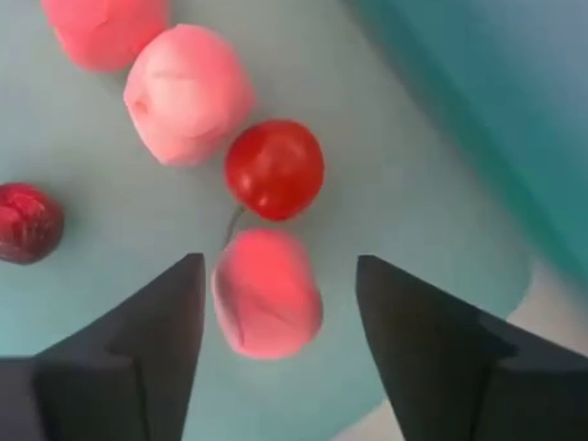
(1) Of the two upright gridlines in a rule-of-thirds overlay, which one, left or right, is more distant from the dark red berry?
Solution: Right
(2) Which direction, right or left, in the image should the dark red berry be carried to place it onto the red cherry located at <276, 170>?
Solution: Right
